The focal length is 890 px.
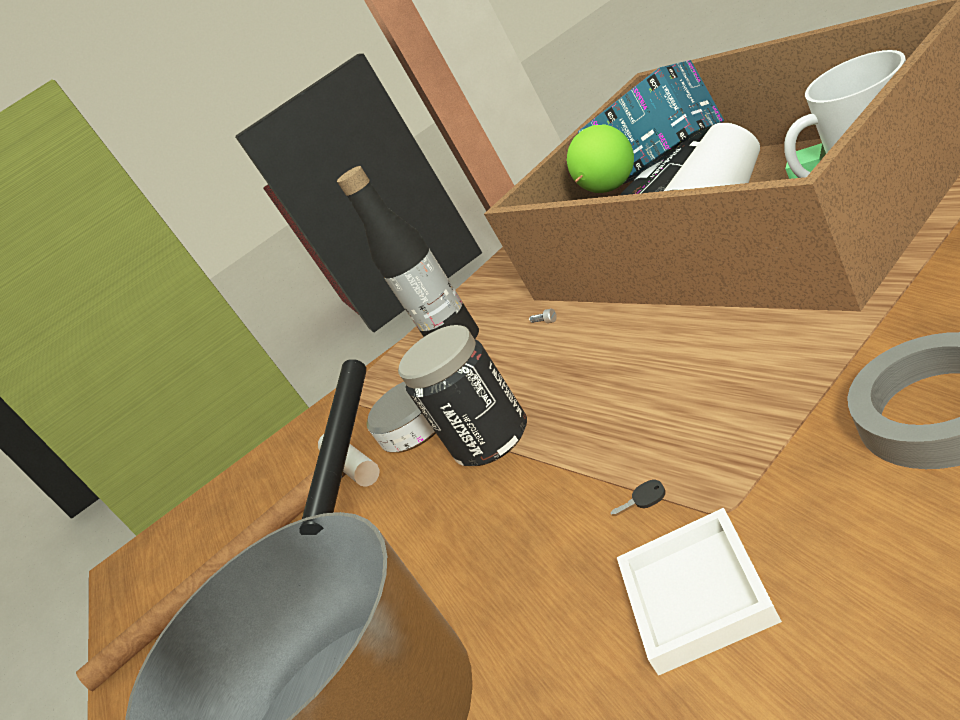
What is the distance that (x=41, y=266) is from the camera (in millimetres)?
2197

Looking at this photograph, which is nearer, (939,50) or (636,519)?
(636,519)

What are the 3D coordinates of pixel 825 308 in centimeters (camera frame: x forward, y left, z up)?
(73.0, -28.4, 4.2)

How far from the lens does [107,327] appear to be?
7.530ft

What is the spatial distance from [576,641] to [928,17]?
647mm

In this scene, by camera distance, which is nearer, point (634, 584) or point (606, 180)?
point (634, 584)

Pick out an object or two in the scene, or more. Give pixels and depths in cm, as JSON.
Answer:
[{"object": "tray", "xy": [695, 592], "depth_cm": 56.5}, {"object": "bolt", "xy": [545, 316], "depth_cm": 95.0}]

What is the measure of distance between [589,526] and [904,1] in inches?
124.47

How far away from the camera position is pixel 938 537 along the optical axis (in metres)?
0.511

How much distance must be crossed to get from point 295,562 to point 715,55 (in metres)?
0.719

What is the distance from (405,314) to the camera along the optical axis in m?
3.179

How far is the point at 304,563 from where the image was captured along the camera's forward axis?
67.6cm

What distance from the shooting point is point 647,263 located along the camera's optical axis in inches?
33.18

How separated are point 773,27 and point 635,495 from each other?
347.0 cm

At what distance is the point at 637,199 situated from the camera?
79.3cm

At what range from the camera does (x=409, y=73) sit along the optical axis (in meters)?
2.629

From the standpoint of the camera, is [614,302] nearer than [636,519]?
No

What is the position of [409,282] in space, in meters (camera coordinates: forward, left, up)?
(0.972, 0.077, 0.085)
